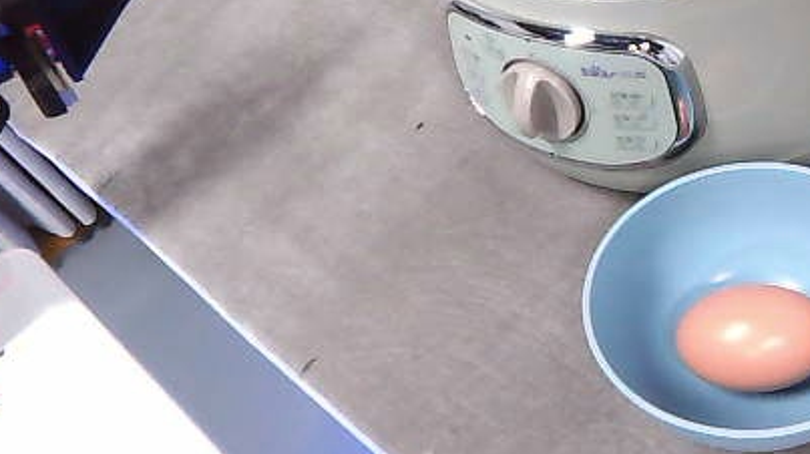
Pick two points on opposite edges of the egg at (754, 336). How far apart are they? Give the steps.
True size ≈ 4.2 cm
Opposite edges: (754, 284), (754, 390)
Apparent size = 390 - 284 = 106 px
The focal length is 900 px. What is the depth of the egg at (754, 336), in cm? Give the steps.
Distance from the camera = focal length * true size / apparent size = 900 * 4.2 / 106 = 35.7 cm
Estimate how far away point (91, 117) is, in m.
0.619
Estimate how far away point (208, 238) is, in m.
0.525
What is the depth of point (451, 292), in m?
0.453
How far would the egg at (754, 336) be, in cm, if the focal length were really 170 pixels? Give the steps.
Distance from the camera = focal length * true size / apparent size = 170 * 4.2 / 106 = 6.7 cm
